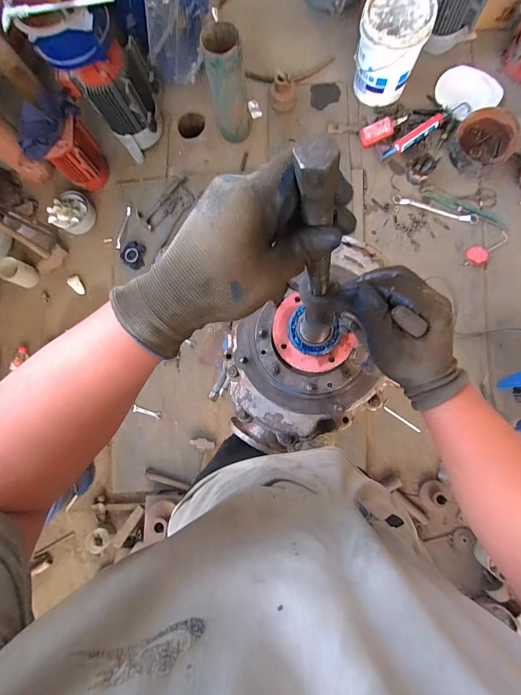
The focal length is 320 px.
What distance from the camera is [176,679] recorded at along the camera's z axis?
182 millimetres

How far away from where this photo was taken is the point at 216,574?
10.68 inches

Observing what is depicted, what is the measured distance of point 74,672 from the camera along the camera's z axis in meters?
0.184

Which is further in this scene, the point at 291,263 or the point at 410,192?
the point at 410,192

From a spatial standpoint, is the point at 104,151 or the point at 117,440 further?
the point at 104,151

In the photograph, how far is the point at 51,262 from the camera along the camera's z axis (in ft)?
5.212

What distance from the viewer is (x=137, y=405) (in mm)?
1441

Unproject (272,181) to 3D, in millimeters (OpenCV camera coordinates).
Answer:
(7, -103, 199)

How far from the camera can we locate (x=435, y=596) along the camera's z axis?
0.250 metres

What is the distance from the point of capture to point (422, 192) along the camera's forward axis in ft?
4.804

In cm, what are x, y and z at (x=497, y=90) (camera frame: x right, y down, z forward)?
(106.4, -115.6, 145.1)

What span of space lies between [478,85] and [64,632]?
7.139 feet

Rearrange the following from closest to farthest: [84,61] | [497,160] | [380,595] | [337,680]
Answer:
1. [337,680]
2. [380,595]
3. [84,61]
4. [497,160]

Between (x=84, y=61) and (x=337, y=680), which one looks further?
(x=84, y=61)

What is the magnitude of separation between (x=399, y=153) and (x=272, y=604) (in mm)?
1763

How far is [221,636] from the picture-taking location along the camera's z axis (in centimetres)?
21.4

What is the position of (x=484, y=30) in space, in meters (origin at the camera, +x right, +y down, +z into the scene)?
(1.041, -1.476, 1.503)

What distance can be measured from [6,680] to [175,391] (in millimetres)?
1319

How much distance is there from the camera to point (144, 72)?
1.458m

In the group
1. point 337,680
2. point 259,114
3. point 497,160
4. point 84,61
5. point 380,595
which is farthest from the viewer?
point 259,114

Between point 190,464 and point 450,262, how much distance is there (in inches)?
56.17

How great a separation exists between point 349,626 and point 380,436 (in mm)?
1231

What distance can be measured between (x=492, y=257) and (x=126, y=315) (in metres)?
1.651
